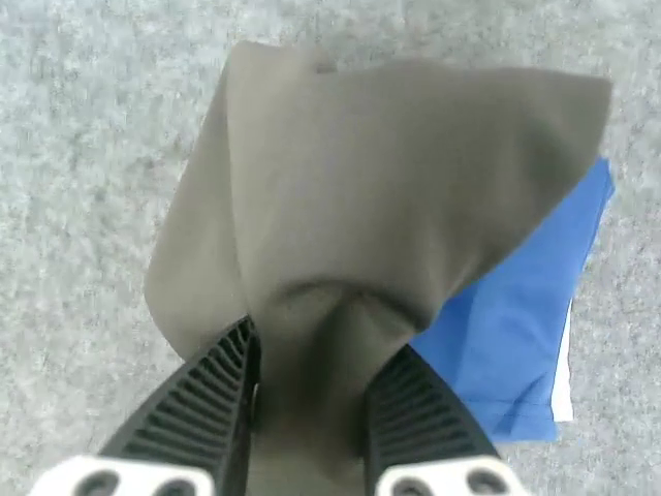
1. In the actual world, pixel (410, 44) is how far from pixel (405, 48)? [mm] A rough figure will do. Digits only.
4
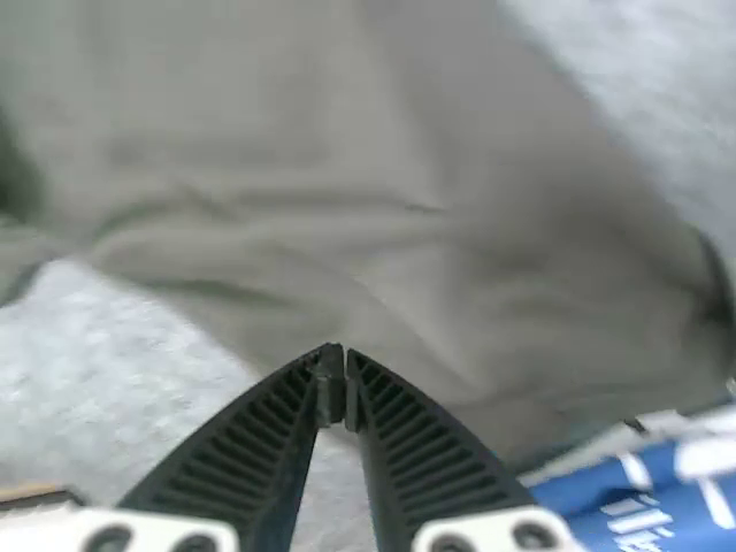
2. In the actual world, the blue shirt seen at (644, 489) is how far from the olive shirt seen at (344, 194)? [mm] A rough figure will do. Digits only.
156
